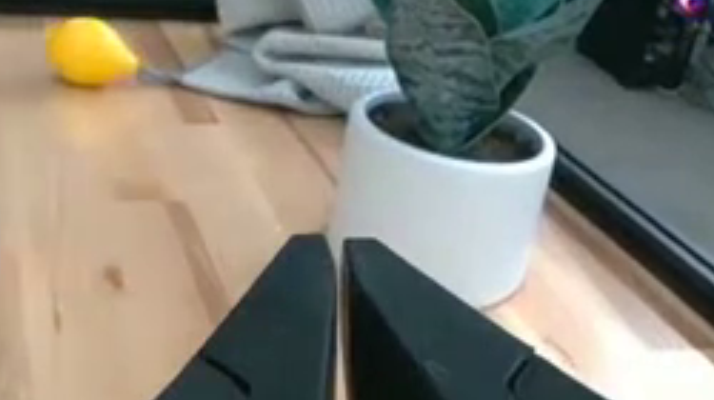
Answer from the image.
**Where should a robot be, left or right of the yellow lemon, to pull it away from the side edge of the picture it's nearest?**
right

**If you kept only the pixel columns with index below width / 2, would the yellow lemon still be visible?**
yes

